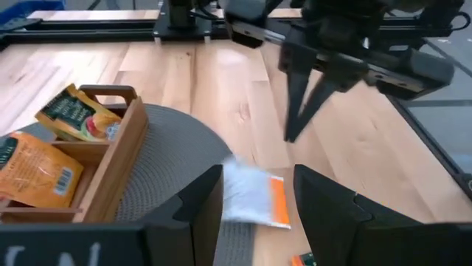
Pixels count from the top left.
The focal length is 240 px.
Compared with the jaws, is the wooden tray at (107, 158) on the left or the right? Hmm, left.
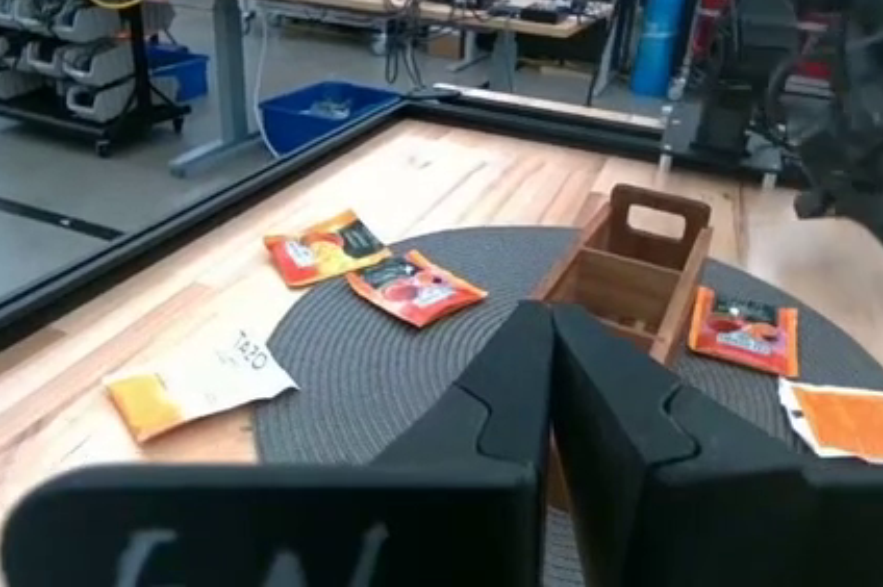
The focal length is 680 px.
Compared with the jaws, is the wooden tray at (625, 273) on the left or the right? Hmm, right.
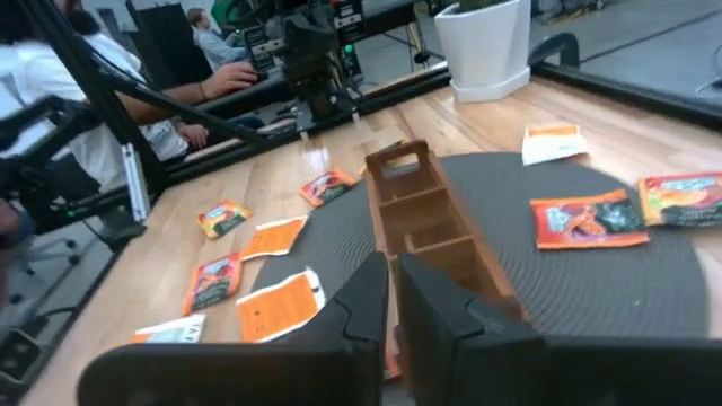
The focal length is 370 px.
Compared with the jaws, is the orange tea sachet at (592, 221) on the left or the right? Hmm, right.
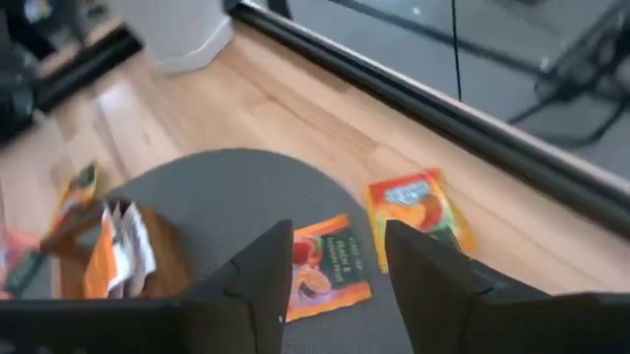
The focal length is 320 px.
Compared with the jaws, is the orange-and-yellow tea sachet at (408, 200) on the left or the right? Hmm, right.
